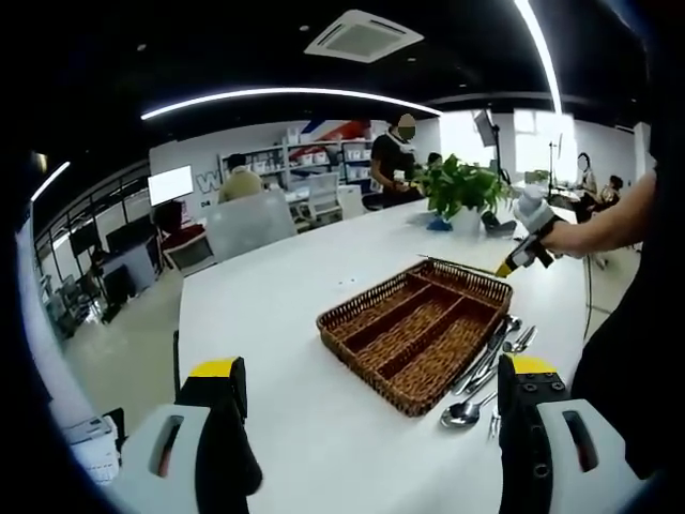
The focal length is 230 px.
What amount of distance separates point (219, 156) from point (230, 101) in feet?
3.928

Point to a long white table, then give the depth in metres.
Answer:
(278, 311), 0.517 metres

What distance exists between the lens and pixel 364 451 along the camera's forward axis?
8.27 inches

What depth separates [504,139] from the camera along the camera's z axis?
3.926m

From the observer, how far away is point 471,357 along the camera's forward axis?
30.6cm

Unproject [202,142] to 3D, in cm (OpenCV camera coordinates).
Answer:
(-319.6, -240.9, 320.5)

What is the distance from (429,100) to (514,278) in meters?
5.438

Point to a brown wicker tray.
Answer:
(417, 332)

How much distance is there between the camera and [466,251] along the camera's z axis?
0.733 metres

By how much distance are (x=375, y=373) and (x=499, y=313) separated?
25.5cm

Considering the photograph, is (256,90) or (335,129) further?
(335,129)

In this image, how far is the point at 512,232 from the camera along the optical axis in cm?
77.6

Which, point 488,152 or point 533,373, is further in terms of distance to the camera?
point 488,152

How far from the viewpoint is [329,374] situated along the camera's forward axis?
0.341m

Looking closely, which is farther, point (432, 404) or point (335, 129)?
point (335, 129)

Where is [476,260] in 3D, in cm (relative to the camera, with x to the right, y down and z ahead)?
(36.6, -0.8, 65.6)

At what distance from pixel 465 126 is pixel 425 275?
5652 millimetres

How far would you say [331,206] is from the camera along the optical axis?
2872 mm

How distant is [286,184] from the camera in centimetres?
438.7
